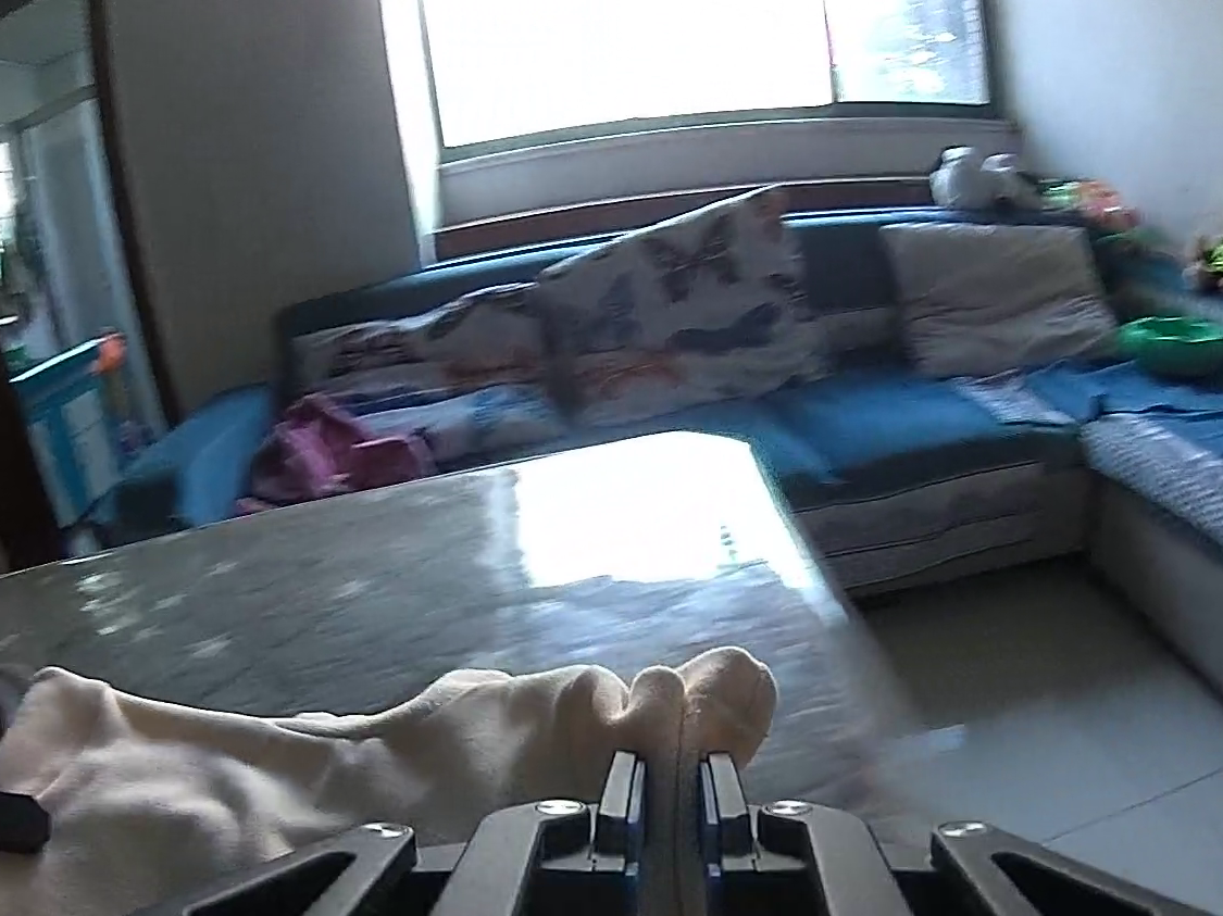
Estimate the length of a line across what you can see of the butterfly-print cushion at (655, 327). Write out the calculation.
Actual span ≈ 60.6 cm
Endpoints: (561, 359), (802, 279)
Span in the image = √((802 - 561)² + (359 - 279)²) = 254 px
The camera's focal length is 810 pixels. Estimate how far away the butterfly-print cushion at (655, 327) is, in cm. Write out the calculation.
Depth = focal length × actual span / span in the image = 810 × 60.6 / 254 = 193.3 cm
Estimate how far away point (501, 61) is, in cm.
229.8
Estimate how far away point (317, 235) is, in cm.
181.7
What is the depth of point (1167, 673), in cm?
127.0
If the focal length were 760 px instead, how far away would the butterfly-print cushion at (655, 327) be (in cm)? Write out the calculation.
Depth = focal length × actual span / span in the image = 760 × 60.6 / 254 = 181.3 cm
